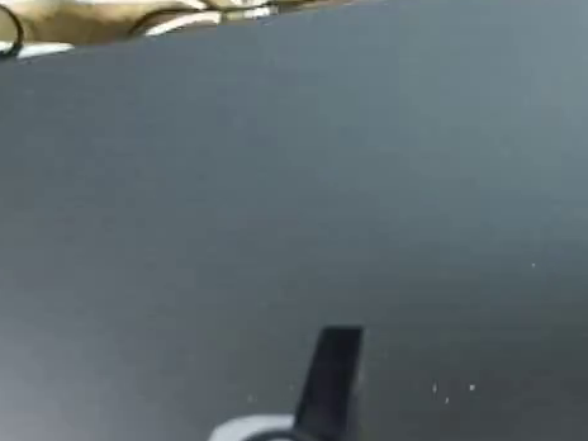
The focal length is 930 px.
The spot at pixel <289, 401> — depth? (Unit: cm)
I'd estimate 51.2 centimetres.
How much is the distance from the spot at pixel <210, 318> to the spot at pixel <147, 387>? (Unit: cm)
approx 5.5 centimetres
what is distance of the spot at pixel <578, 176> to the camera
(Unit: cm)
The spot at pixel <578, 176> sits about 45.4 centimetres away.
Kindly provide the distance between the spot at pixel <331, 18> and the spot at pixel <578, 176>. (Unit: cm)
Straight line: 14.6 centimetres.
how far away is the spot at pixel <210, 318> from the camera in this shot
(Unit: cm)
The spot at pixel <210, 318> sits about 51.4 centimetres away.
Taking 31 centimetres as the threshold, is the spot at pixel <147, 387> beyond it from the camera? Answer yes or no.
yes
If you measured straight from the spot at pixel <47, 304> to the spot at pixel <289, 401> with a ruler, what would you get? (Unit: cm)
Somewhere around 14.2 centimetres.
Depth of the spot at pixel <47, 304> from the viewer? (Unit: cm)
53.4 centimetres, roughly.
